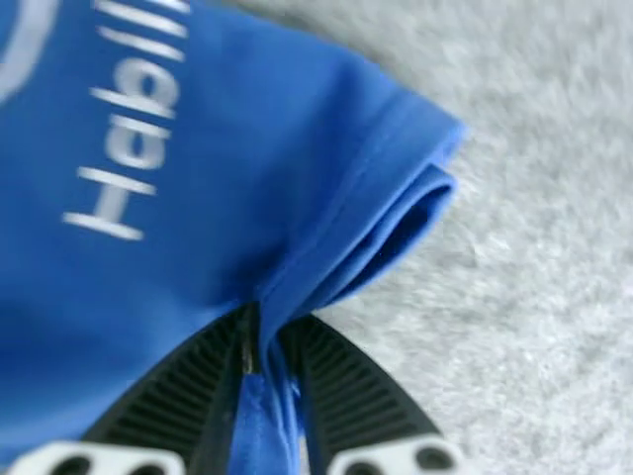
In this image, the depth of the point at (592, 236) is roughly 138 mm.
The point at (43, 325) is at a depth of 128 mm.
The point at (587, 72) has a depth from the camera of 130 mm.
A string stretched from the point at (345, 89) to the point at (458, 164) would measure 42 mm.
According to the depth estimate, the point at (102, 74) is 120 mm from the camera.
